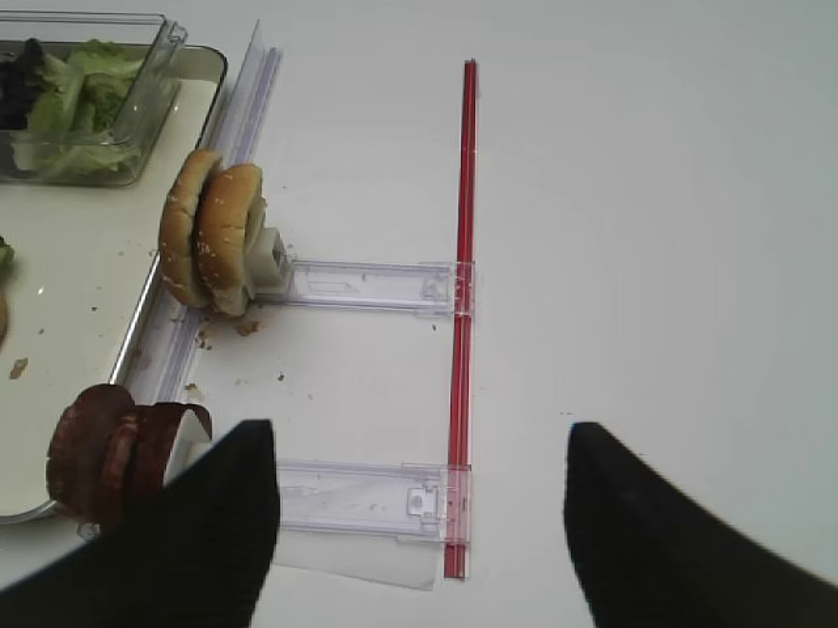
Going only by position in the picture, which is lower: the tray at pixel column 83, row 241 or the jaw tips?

the jaw tips

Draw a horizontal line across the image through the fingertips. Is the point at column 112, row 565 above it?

no

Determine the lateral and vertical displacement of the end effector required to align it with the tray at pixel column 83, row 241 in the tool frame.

21.9 cm to the left, 4.8 cm down

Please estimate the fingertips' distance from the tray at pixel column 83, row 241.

37.8 cm

